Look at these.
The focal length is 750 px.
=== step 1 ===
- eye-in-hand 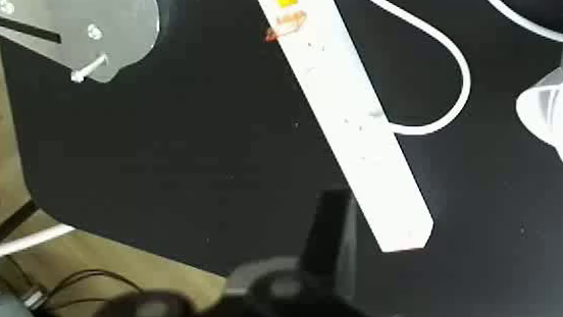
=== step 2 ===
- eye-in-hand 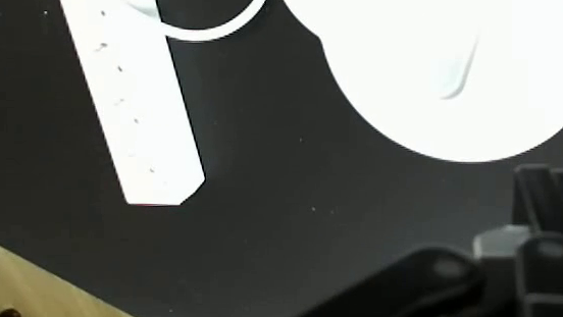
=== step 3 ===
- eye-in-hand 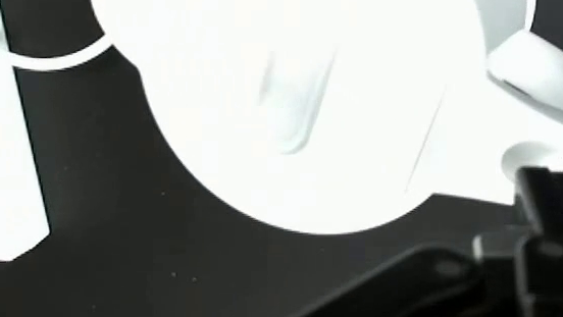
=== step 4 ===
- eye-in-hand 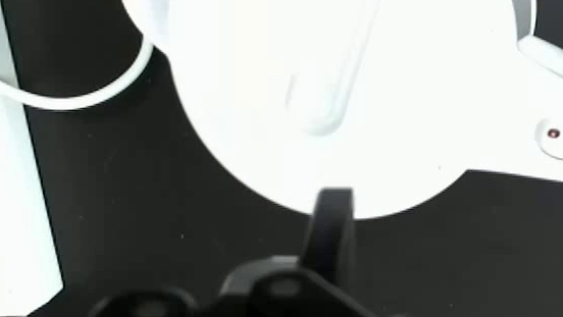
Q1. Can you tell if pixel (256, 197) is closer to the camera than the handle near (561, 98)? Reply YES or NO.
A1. NO

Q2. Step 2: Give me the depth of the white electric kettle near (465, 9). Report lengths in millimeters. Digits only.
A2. 291

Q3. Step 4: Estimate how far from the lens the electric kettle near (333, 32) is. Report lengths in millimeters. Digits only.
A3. 248

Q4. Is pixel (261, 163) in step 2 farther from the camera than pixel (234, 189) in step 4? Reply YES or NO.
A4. YES

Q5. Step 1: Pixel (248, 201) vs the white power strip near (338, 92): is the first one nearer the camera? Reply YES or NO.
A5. NO

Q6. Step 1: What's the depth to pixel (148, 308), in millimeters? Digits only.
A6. 112

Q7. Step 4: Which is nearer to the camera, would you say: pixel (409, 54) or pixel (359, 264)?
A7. pixel (409, 54)

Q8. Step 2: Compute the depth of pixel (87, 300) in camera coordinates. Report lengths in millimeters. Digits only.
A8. 1987

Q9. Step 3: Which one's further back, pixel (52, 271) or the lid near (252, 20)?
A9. pixel (52, 271)

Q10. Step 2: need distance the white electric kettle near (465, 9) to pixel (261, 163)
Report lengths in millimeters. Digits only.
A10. 326

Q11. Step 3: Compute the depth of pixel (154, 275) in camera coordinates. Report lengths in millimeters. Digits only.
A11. 545

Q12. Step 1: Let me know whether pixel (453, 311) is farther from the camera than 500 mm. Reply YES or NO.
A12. YES

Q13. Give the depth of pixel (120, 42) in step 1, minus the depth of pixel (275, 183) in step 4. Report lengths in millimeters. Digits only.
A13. 522

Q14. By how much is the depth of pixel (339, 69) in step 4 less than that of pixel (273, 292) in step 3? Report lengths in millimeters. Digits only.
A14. 264

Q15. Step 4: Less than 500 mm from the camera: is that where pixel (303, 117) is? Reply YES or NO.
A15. YES

